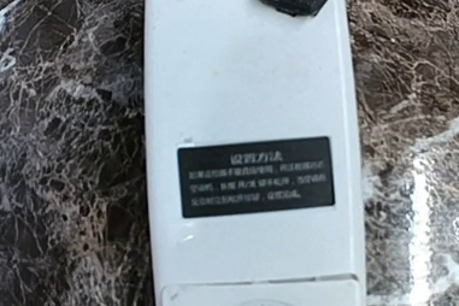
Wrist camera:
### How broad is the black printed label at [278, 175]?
1.6 cm.

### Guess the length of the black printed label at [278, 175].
3.6 cm.

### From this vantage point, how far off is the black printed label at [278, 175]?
9.7 cm.

